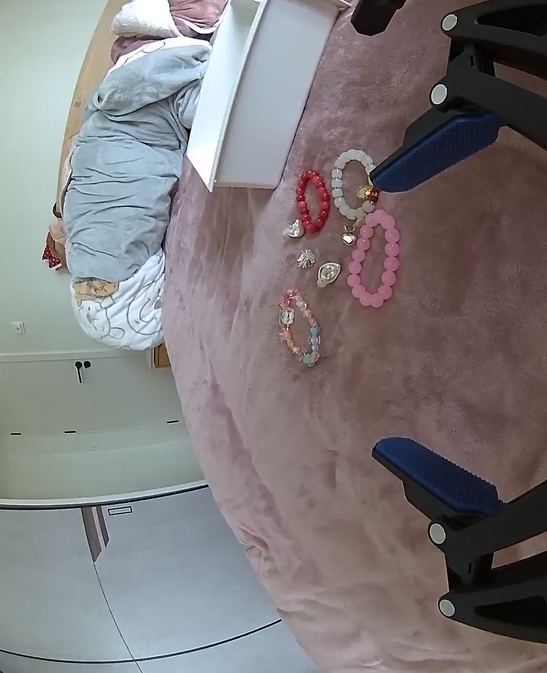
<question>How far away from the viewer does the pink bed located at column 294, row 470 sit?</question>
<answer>around 13.8 inches</answer>
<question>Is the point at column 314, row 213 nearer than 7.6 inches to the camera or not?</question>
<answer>no</answer>
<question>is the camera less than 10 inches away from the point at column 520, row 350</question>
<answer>yes</answer>
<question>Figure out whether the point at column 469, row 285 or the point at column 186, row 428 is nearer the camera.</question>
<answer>the point at column 469, row 285</answer>
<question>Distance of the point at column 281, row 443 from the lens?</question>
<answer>around 14.7 inches</answer>
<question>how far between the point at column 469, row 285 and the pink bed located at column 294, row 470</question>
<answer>around 11.4 inches</answer>
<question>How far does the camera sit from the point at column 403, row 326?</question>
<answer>around 8.6 inches</answer>
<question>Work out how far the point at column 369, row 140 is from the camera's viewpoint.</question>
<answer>around 8.8 inches</answer>
